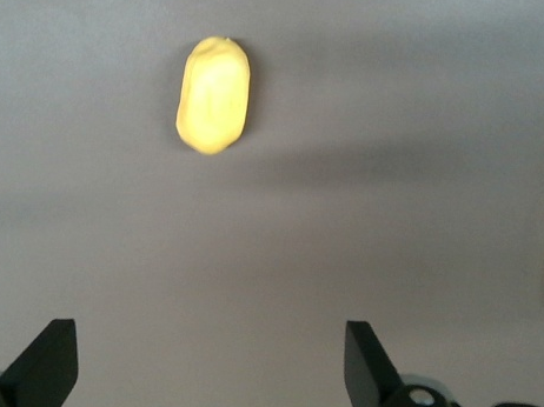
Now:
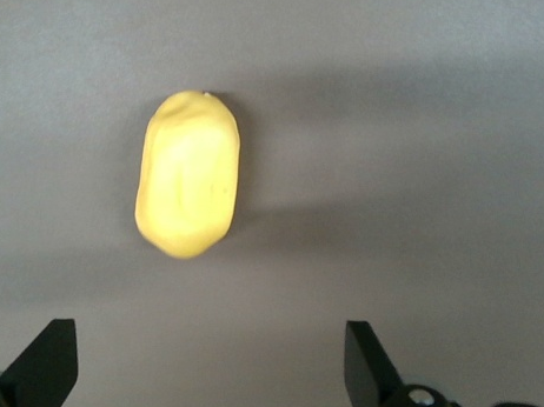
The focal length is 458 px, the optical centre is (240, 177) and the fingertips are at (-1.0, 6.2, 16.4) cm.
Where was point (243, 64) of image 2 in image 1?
[255, 18]
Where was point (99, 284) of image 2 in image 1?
[148, 175]
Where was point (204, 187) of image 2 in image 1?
[227, 105]
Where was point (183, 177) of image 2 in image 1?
[212, 97]
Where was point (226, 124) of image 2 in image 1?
[241, 59]
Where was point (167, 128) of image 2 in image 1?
[201, 62]
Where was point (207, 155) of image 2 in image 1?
[230, 83]
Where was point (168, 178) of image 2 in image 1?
[203, 97]
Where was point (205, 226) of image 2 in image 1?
[225, 130]
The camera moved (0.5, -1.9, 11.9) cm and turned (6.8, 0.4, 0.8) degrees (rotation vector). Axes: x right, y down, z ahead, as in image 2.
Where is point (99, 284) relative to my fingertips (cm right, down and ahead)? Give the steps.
Same point in image 1: (148, 175)
Lens distortion: small
Corrected for the turn = (148, 175) rotated by (-6.8, -0.4, -0.8) degrees = (144, 231)
Disparity in y = 231 - 284 = -53 px
Pixels from centre = 231 - 177 = 54 px
Depth = (focal length × move down - pixels from centre × move ahead) / disparity = (458 × (-1.9) - 54 × 11.9) / (-53) = (-870.2 - 642.6) / (-53) = -1512.8 / (-53) = 28.5 cm
Right of the camera = (x - centre x) × depth / focal length = (99 - 240) × 28.5 / 458 = -8.8 cm
Down from the camera = (y - centre y) × depth / focal length = (284 - 177) × 28.5 / 458 = 6.7 cm
Offset = (right, down, depth) - fingertips = (-8.8, 6.7, 28.5) - (-1.0, 6.2, 16.4) = (-7.8, 0.5, 12.1) cm
If I closed now, would that point be between the fingertips? no
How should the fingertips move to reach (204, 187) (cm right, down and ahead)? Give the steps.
Same point in image 1: (227, 105)
Lens distortion: small
Corrected for the turn = (227, 105) rotated by (-6.8, -0.4, -0.8) degrees = (223, 160)
Disparity in y = 160 - 187 = -27 px
Pixels from centre = 160 - 177 = -17 px
Depth = (focal length × move down - pixels from centre × move ahead) / disparity = (458 × (-1.9) - (-17) × 11.9) / (-27) = (-870.2 - (-202.3)) / (-27) = -667.9 / (-27) = 24.7 cm
Right of the camera = (x - centre x) × depth / focal length = (204 - 240) × 24.7 / 458 = -1.9 cm
Down from the camera = (y - centre y) × depth / focal length = (187 - 177) × 24.7 / 458 = 0.5 cm
Offset = (right, down, depth) - fingertips = (-1.9, 0.5, 24.7) - (-1.0, 6.2, 16.4) = (-0.9, -5.7, 8.3) cm
If I closed now, would that point be between the fingertips? no
